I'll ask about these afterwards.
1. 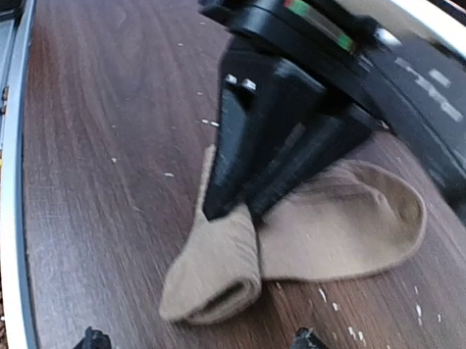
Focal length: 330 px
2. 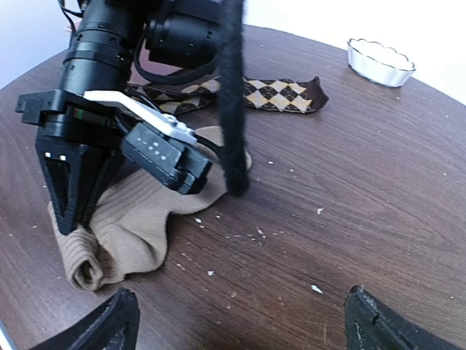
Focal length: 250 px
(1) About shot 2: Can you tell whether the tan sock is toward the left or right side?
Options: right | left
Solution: left
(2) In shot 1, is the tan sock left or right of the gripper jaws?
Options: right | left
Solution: right
